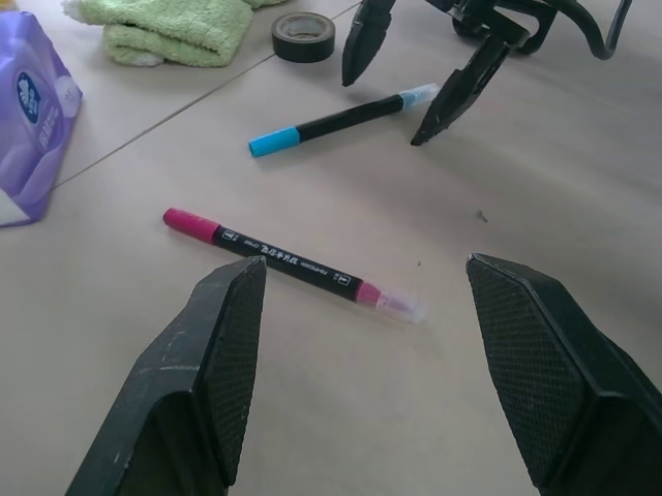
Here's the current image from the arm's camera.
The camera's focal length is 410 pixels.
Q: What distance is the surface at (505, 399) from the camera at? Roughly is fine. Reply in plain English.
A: About 0.08 m from the camera.
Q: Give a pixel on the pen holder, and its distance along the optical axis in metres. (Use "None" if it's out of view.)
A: None
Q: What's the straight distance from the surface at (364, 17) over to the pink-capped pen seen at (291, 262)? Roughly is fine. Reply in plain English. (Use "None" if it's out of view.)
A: Just about 0.16 m.
